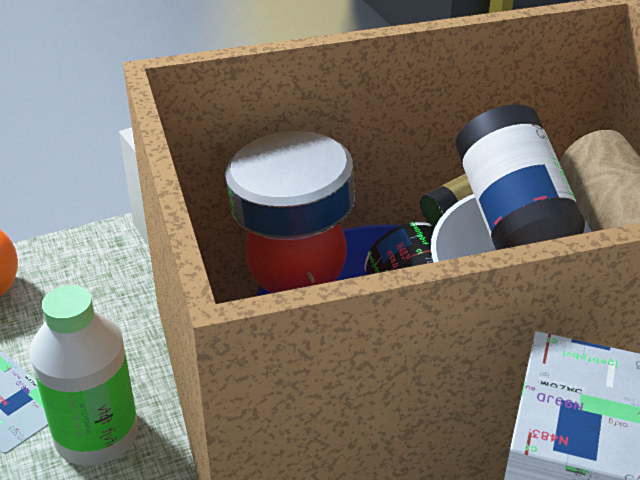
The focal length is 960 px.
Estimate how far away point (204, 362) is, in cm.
45.5
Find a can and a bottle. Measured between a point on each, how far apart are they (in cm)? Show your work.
Can: at (291, 185), depth ≈ 61.3 cm
Bottle: at (517, 178), depth ≈ 55.9 cm
Difference across the image ≈ 13.3 cm
Depth difference = 61.3 - 55.9 = 5.4 cm
Straight-line distance = √(difference across the image² + depth difference²) = √(13.3² + 5.4²) = 14.4 cm
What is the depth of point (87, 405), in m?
0.61
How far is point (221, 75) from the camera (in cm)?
64.5
